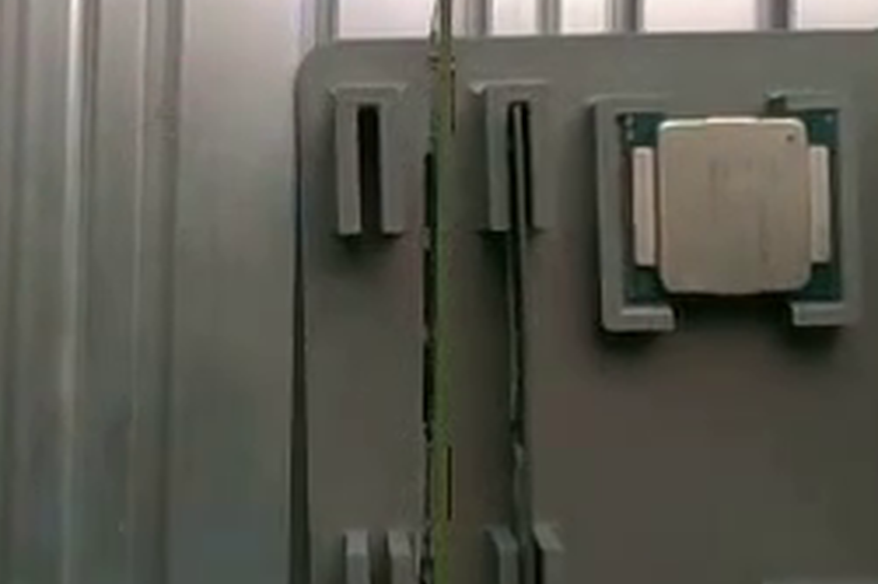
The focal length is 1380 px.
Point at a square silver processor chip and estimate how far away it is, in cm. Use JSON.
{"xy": [739, 204], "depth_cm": 33.9}
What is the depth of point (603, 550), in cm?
34.7
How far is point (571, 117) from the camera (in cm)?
35.2
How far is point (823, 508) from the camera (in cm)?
35.0
